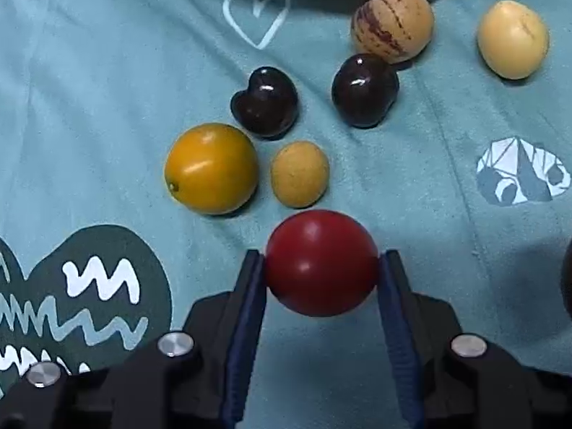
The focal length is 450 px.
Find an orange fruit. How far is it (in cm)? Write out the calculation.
Position in the image: (212, 167)
Opposite edges: (164, 169), (258, 169)
Size in pixels = 258 - 164 = 94 px
Physical size ≈ 3.8 cm
Distance = focal length × physical size / size in pixels = 450 × 3.8 / 94 = 18.2 cm
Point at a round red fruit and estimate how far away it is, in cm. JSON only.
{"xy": [322, 261], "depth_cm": 11.4}
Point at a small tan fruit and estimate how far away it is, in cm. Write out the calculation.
Position in the image: (299, 172)
Opposite edges: (269, 175), (329, 175)
Size in pixels = 329 - 269 = 60 px
Physical size ≈ 2.5 cm
Distance = focal length × physical size / size in pixels = 450 × 2.5 / 60 = 18.8 cm
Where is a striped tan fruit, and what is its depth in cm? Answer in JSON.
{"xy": [393, 23], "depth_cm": 19.1}
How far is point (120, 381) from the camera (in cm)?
6.5
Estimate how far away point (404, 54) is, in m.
0.20
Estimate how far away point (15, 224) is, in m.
0.20
